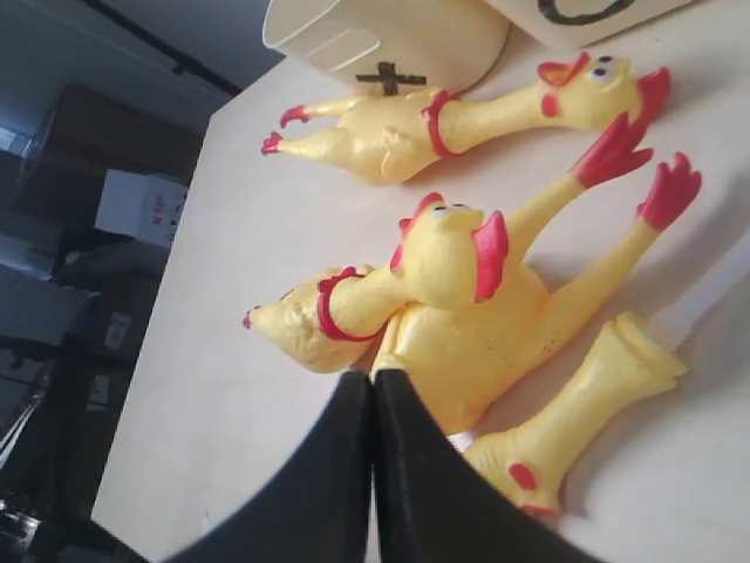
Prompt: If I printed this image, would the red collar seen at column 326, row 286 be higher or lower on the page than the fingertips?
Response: Higher

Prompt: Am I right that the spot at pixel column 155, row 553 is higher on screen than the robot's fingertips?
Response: No

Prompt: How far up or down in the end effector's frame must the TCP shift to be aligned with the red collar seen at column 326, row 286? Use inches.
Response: Down 3.2 inches

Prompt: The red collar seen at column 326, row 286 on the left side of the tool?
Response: Yes

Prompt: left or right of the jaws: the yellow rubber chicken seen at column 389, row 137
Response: Right

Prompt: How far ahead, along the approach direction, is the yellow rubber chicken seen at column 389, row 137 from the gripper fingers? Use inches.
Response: 13.5 inches

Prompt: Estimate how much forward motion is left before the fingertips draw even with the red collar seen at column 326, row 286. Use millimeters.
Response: 255 millimeters

